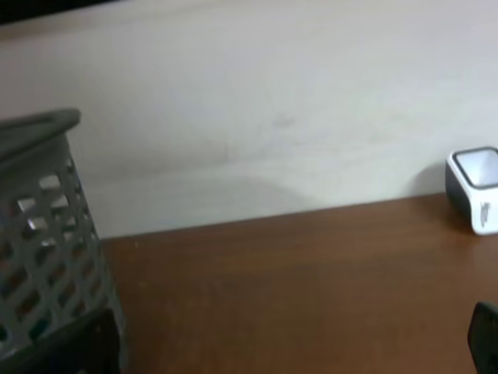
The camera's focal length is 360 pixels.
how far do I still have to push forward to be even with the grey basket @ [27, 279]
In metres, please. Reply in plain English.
The forward distance from the fingertips along the tool axis to the grey basket is 0.141 meters.

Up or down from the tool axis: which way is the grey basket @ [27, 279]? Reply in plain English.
In the gripper frame, pointing straight at the grey basket @ [27, 279] requires the gripper to move down.

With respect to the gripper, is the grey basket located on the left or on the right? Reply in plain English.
The grey basket is positioned to the gripper's left.

